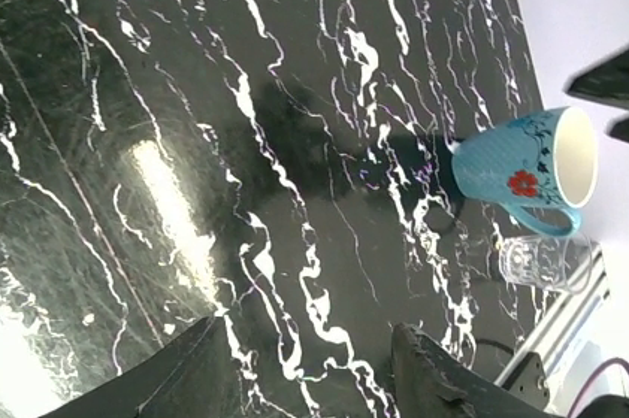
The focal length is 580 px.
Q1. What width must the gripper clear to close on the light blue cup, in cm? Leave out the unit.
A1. 11.8

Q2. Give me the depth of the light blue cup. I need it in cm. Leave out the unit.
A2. 46.0

